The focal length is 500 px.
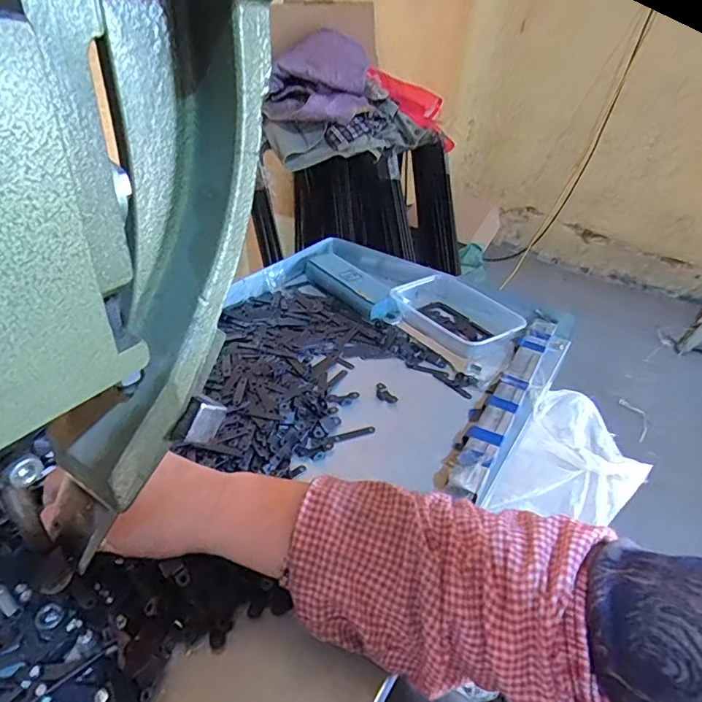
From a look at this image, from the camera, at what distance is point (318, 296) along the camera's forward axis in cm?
72.6

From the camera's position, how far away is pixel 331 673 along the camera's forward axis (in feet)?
1.07

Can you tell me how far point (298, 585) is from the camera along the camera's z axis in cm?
31.2

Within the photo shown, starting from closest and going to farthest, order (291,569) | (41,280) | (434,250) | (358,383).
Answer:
(41,280), (291,569), (358,383), (434,250)

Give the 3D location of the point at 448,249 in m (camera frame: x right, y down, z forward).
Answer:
(0.366, -0.382, 1.887)

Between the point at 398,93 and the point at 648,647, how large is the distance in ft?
5.61

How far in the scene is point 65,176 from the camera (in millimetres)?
154

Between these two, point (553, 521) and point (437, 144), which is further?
point (437, 144)

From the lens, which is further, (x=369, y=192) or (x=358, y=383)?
(x=369, y=192)

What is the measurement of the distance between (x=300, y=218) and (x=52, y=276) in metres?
1.74

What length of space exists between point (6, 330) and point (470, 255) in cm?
186.4

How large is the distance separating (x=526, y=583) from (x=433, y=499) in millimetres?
77

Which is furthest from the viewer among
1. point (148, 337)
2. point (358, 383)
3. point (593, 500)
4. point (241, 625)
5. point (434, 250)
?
point (434, 250)

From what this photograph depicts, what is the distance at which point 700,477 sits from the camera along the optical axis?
165.9cm

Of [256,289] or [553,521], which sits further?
[256,289]

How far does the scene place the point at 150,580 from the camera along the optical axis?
0.35 m

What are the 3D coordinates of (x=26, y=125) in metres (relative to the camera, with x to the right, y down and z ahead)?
(-0.090, -0.062, 0.139)

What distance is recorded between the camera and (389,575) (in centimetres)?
30.9

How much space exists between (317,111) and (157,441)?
4.346 ft

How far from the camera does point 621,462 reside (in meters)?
1.15

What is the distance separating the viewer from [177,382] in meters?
0.22

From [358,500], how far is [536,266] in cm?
248.6

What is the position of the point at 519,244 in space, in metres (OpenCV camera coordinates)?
(0.911, -0.579, 2.725)
